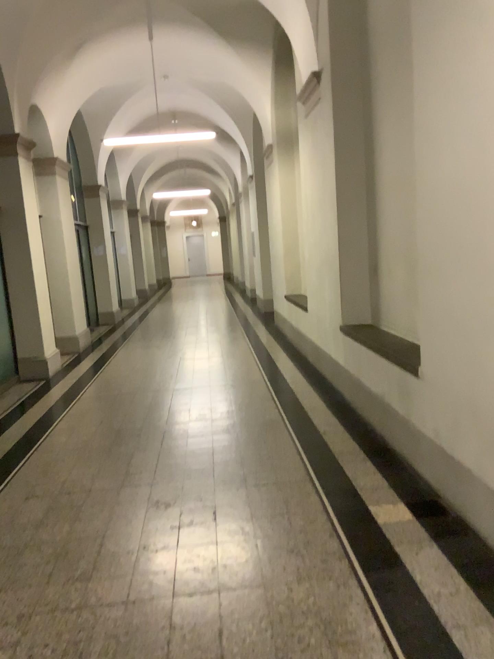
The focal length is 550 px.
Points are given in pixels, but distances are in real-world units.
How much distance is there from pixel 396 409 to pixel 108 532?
2.04 meters

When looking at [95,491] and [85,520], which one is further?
[95,491]

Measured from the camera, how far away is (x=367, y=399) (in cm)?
436

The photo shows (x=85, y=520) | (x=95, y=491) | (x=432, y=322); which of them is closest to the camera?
(x=432, y=322)

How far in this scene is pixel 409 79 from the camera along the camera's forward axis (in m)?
3.39

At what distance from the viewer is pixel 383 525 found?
2809mm

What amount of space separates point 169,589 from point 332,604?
71 centimetres

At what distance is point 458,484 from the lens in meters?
2.82

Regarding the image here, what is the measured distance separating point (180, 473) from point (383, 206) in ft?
8.74

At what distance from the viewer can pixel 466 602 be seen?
2.18 metres

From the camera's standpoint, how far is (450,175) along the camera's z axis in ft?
8.58

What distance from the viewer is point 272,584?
2.39m

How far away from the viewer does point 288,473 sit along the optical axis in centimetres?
355

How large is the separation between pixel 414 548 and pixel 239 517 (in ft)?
3.07

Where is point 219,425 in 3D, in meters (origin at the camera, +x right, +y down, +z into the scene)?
(-0.23, 0.87, 4.64)

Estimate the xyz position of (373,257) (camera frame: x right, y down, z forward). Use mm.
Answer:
(1129, -575, 4848)

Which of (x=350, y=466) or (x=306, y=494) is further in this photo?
(x=350, y=466)

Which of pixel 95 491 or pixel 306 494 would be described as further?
pixel 95 491

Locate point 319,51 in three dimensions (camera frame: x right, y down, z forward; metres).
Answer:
(0.65, -2.42, 4.89)

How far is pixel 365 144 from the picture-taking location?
467 cm

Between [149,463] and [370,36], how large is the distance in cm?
371

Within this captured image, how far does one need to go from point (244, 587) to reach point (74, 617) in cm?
72

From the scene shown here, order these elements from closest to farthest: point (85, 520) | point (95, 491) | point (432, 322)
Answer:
point (432, 322) → point (85, 520) → point (95, 491)
